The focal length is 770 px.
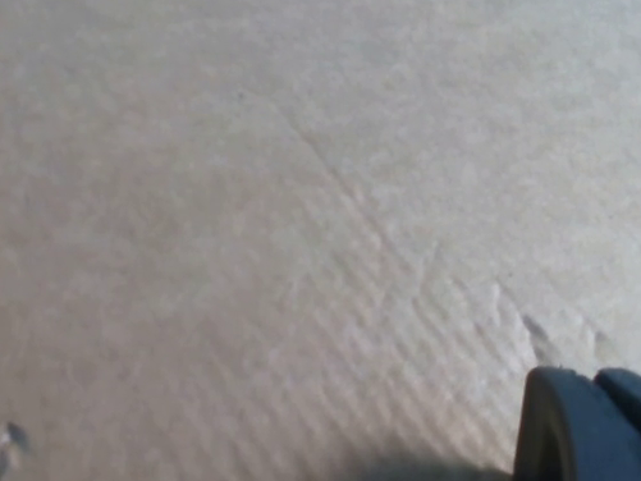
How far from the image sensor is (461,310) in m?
0.14

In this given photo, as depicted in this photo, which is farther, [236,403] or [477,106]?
[477,106]

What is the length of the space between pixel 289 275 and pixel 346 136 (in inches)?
1.55

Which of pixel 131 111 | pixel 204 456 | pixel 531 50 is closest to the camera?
pixel 204 456

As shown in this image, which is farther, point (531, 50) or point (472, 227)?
point (531, 50)

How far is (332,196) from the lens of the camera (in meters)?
0.14

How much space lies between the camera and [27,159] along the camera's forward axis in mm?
126

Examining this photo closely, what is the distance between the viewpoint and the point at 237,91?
0.506ft

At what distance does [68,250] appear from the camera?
0.386 ft

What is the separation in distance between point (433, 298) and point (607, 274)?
41 mm

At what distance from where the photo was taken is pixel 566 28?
0.696ft

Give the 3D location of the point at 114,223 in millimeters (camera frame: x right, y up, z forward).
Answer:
(-33, 3, 124)

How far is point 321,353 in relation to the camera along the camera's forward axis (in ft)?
0.40

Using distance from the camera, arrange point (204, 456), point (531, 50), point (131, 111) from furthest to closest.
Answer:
point (531, 50), point (131, 111), point (204, 456)

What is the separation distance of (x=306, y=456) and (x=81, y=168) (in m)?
0.06

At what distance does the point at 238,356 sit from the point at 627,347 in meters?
0.07

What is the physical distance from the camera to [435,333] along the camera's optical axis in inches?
5.20

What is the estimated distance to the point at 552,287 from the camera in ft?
0.49

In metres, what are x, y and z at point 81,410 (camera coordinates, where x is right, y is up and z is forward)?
(-0.032, -0.023, 0.103)

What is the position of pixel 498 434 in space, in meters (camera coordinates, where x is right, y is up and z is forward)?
(0.028, -0.031, 0.124)

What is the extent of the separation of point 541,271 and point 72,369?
89 mm

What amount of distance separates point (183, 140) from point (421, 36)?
74mm
